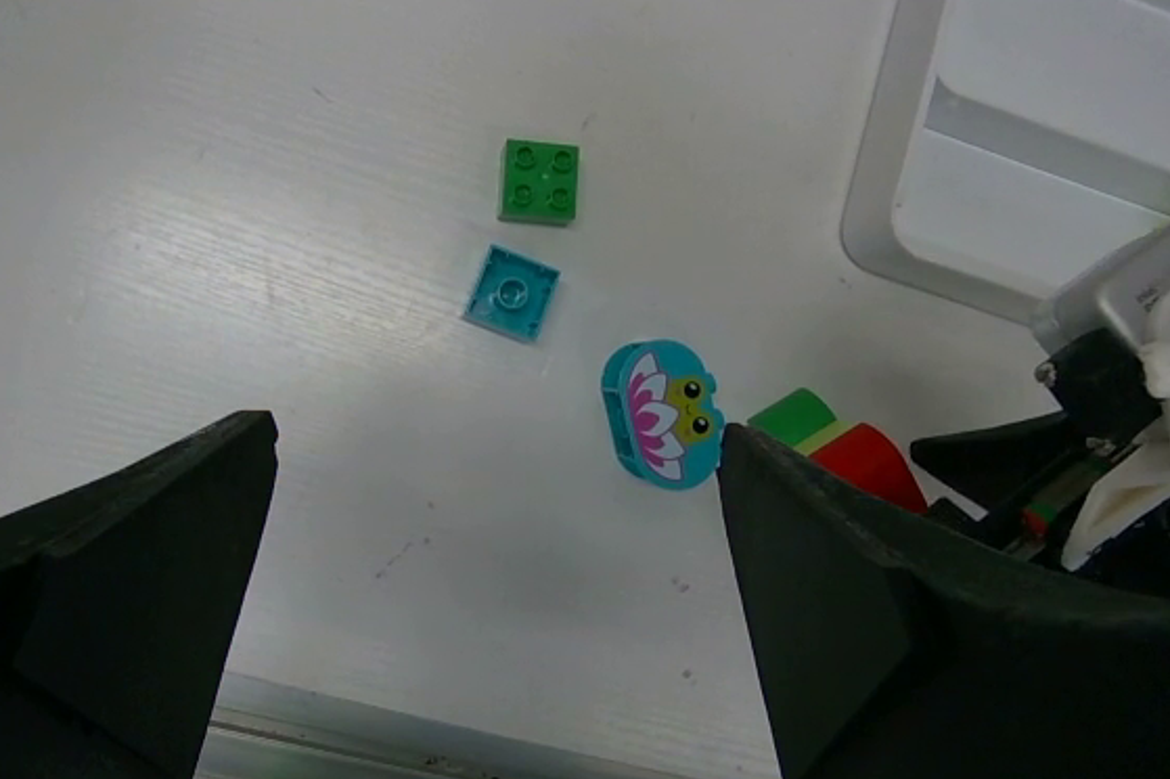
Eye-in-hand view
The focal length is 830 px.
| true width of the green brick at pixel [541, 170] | 3.2 cm |
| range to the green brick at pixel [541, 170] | 34.7 cm |
